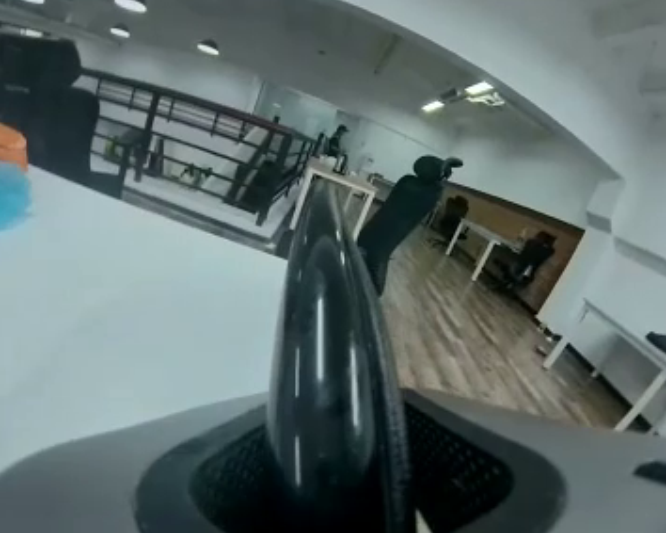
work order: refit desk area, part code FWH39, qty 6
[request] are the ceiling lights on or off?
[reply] they're on
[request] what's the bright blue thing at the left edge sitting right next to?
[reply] an orange thing
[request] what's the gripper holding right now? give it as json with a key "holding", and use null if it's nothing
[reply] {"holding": null}
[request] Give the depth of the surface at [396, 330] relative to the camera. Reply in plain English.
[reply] Somewhere near 2.01 m.
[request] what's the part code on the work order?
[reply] FWH39
